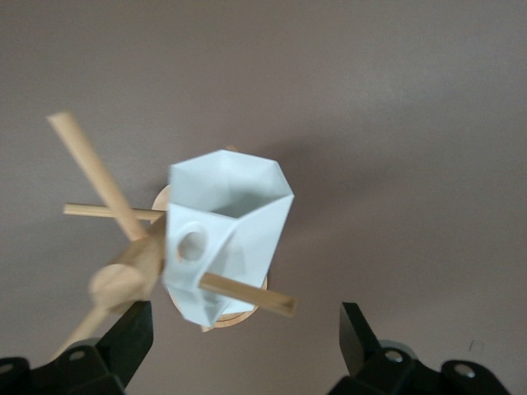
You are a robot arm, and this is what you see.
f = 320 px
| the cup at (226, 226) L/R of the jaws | left |
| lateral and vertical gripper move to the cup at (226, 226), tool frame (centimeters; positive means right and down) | (-1, -5) |
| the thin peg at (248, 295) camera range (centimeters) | 17 |
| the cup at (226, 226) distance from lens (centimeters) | 18 |
